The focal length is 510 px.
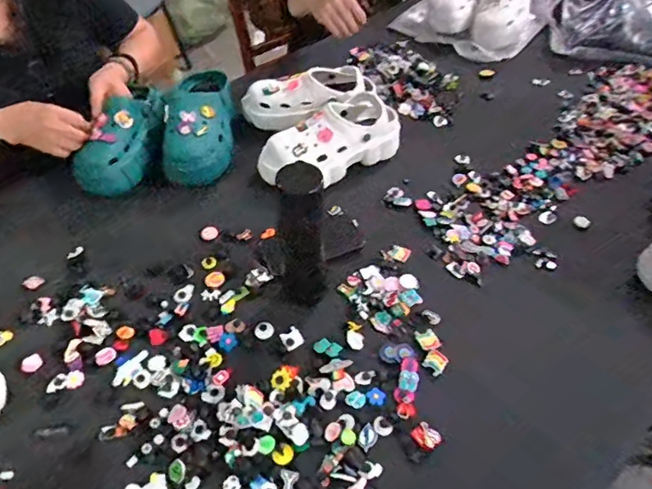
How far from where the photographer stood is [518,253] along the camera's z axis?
32.13 inches

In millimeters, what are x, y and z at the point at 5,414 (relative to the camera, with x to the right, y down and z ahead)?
(-413, 219, 653)

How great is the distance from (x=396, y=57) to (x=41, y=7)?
71.7 centimetres

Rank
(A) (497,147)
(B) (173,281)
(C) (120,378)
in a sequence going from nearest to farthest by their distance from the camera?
(C) (120,378) → (B) (173,281) → (A) (497,147)

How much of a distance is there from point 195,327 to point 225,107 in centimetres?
43.2

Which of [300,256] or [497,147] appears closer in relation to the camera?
[300,256]

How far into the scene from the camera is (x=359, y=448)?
62.5cm

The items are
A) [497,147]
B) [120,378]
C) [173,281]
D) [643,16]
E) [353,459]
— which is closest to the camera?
[353,459]

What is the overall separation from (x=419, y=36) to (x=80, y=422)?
1.086 metres

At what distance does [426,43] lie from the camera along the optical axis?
1222mm

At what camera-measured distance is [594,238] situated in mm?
844

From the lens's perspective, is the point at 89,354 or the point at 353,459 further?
the point at 89,354

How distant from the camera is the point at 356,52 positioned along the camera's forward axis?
117.9 cm

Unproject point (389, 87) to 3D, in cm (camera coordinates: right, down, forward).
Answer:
(13.6, -33.3, 107.6)

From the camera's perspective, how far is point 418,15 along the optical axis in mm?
1205

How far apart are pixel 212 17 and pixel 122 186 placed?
176.9 centimetres

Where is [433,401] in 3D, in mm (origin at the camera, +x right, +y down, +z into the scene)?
(142, 208, 671)

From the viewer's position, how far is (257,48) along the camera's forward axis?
67.85 inches

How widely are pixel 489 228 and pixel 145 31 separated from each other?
84.0cm

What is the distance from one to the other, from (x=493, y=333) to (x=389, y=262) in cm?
18.8

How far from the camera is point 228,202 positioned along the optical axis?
890 mm

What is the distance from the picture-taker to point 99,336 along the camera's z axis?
721 millimetres

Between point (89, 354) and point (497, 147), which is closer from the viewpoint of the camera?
point (89, 354)
